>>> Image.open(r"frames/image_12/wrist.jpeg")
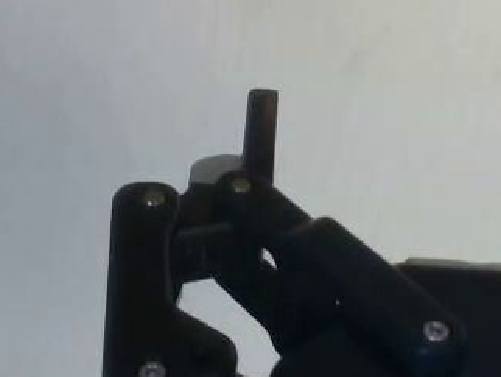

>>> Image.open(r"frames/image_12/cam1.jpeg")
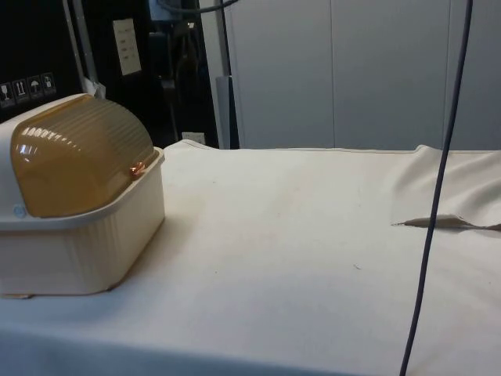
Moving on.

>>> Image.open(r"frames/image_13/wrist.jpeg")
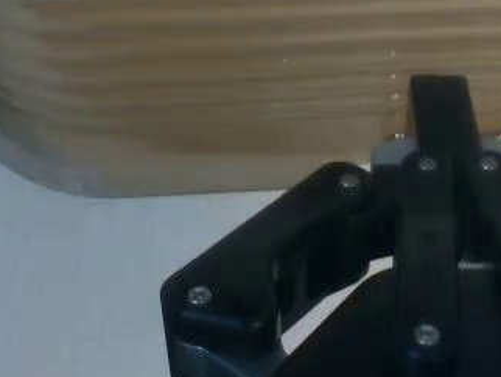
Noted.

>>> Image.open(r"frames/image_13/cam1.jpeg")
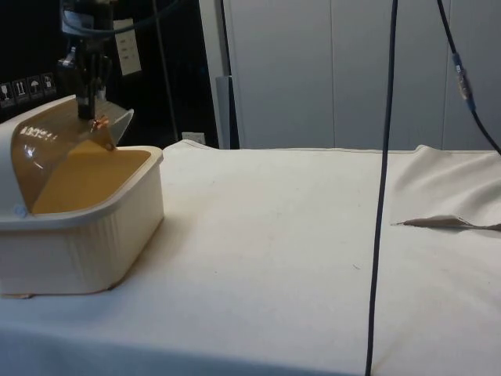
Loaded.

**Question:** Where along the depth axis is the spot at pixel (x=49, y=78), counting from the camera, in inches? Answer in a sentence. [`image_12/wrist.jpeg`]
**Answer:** The camera sees the spot at pixel (x=49, y=78) at a depth of 21.3 inches.

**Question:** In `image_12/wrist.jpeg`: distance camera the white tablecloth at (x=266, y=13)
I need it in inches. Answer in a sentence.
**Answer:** The distance between the lens and the white tablecloth at (x=266, y=13) is 20.2 inches.

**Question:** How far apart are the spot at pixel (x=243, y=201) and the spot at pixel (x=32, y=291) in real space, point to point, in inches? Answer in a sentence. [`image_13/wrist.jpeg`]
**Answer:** A string stretched from the spot at pixel (x=243, y=201) to the spot at pixel (x=32, y=291) would measure 5.9 inches.

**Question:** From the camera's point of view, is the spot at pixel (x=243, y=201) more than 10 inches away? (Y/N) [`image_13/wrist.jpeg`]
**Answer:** Y.

